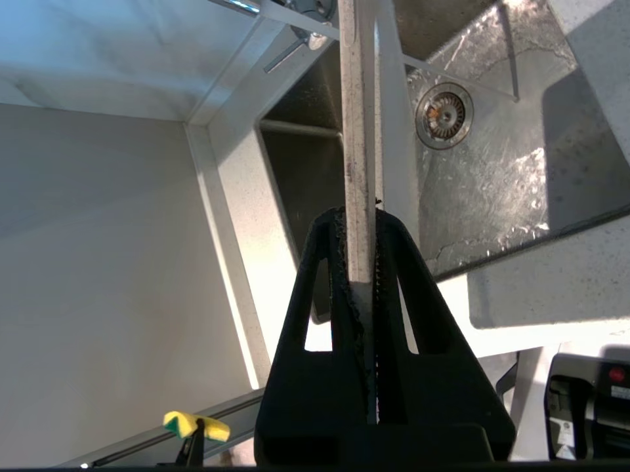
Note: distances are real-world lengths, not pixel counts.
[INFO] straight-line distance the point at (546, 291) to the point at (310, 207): 48.0 centimetres
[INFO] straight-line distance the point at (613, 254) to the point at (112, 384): 69.2 centimetres
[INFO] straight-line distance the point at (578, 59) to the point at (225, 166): 65.4 centimetres
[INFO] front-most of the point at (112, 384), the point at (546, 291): The point at (546, 291)
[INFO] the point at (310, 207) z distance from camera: 83.2 centimetres
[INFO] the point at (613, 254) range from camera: 39.2 centimetres
